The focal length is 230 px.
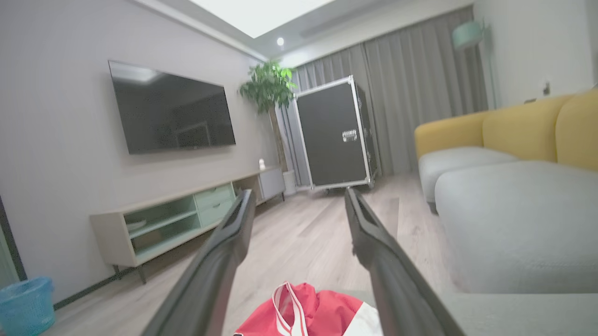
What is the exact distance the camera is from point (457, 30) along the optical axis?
2504mm

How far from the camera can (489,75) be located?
8.795 ft

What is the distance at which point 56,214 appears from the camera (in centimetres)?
134.3

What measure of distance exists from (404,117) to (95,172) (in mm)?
3546

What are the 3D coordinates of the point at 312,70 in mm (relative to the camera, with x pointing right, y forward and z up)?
(218, 3727, 1771)

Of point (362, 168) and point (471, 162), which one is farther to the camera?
point (362, 168)

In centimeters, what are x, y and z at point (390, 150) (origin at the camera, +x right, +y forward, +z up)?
(139.3, 345.4, 43.0)

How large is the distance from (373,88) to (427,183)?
2.276 meters

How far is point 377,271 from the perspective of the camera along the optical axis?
0.074m

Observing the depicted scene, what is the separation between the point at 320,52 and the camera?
3.585 metres

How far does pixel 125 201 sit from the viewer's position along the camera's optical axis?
170.0 centimetres

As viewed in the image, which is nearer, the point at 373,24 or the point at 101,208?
the point at 101,208

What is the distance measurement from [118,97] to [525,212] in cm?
235.1

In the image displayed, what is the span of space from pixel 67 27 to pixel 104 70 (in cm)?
33.1

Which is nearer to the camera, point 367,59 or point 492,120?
point 492,120

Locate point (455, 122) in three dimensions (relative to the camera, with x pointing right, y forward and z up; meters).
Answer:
(1.643, 2.358, 0.583)

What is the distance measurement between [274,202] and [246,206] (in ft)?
10.223

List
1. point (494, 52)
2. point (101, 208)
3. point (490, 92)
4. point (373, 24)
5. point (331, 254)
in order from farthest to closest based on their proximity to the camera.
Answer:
1. point (373, 24)
2. point (490, 92)
3. point (494, 52)
4. point (101, 208)
5. point (331, 254)

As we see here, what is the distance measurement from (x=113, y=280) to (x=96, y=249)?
25.8 cm

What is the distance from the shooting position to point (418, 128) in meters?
2.584

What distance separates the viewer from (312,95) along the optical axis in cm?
261.0

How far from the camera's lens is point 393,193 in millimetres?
2390

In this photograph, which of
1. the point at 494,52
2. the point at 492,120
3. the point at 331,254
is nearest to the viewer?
the point at 331,254
